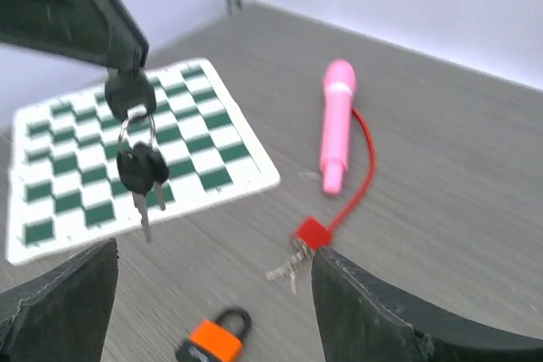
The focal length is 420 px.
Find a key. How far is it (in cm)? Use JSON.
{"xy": [128, 87], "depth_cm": 18.8}
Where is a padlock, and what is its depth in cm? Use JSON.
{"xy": [208, 351], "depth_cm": 35.5}
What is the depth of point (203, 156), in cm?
56.0
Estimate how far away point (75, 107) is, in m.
0.680
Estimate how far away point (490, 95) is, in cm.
57.4
